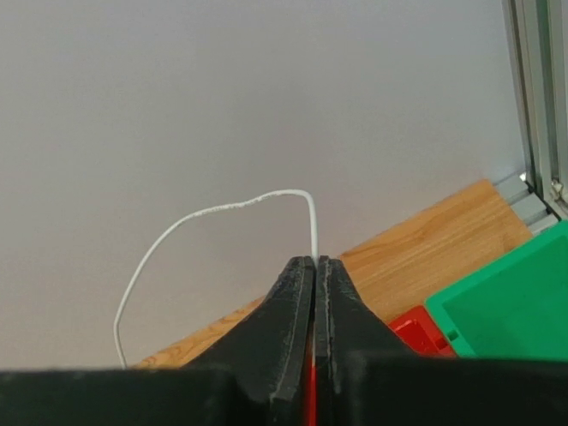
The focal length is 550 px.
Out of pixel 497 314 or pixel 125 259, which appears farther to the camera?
pixel 125 259

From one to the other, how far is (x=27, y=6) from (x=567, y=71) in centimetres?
38.0

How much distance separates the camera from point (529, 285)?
414mm

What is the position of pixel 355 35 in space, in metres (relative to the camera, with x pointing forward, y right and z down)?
(0.389, 0.052, -0.126)

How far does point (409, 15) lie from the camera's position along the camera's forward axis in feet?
1.28

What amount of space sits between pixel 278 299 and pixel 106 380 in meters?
0.08

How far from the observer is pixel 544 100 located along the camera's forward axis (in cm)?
45.0

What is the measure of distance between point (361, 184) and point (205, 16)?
21.1 cm

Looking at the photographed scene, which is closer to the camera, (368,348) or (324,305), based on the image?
(368,348)

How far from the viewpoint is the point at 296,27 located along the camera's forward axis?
374mm

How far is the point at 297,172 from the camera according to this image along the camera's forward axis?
46.3 centimetres

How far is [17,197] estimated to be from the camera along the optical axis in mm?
405

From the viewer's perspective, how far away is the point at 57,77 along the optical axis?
13.93 inches

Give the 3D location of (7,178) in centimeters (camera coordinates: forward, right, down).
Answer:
(39.2, -19.2, -2.4)

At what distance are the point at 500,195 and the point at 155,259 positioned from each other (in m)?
0.33

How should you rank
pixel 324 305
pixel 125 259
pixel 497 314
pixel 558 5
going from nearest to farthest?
1. pixel 324 305
2. pixel 558 5
3. pixel 497 314
4. pixel 125 259

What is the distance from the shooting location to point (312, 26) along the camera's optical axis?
375mm
